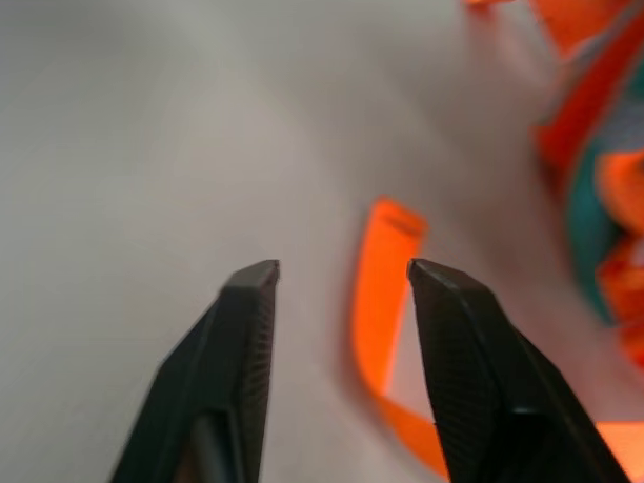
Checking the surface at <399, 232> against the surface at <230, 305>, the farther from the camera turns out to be the surface at <399, 232>.
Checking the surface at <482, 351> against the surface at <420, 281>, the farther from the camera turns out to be the surface at <420, 281>.
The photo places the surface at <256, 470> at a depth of 73 millimeters.
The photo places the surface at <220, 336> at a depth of 66 millimeters.
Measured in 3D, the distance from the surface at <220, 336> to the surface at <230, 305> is 7 millimeters.
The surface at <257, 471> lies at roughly 74 millimeters from the camera.
